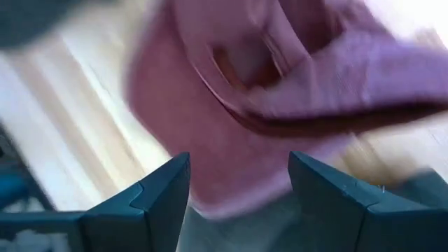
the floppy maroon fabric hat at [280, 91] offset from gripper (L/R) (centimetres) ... right: 3
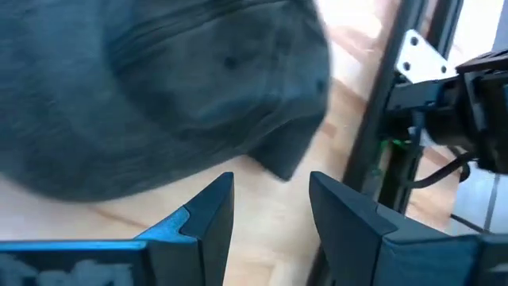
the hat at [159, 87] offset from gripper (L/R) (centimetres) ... left: 6
